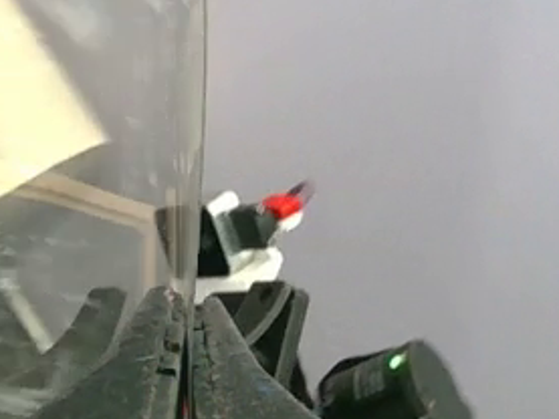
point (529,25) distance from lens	73.1 centimeters
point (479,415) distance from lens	82.0 centimeters
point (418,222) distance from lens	80.7 centimeters
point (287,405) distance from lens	9.3 centimeters
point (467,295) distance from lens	80.4 centimeters
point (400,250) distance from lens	81.8 centimeters
